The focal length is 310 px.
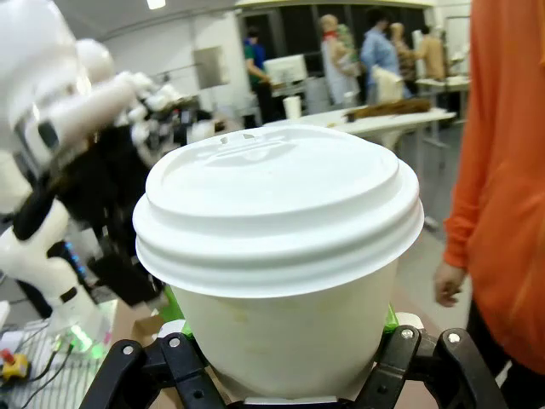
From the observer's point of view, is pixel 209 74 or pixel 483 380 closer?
pixel 483 380

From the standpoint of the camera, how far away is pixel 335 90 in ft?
9.801

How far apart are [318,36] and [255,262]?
702.2 centimetres

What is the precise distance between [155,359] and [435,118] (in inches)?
77.89

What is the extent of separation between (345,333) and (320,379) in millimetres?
23

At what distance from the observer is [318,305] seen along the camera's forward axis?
0.238ft

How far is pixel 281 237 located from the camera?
0.214 feet

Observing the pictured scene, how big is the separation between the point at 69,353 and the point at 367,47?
115.53 inches

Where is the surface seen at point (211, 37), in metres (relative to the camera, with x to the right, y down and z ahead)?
(-1.214, -3.435, 5.450)

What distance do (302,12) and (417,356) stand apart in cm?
699.4

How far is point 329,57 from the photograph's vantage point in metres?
2.816

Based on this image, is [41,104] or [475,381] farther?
[41,104]

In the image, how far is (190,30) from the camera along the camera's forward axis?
5.269 m

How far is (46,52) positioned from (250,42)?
4291 mm

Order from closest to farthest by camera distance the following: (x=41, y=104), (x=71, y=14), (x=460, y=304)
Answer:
(x=41, y=104)
(x=460, y=304)
(x=71, y=14)

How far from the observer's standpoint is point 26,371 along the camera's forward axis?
1.969 feet

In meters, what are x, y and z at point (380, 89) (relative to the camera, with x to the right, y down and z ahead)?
(0.947, -1.070, 2.485)

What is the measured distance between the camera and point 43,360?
0.660 metres

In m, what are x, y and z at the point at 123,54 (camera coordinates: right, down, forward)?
(-2.920, -3.055, 5.077)

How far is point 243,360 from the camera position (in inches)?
3.39

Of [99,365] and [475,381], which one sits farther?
[99,365]

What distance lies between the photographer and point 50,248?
641 millimetres

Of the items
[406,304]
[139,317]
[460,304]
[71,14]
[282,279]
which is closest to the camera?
[282,279]
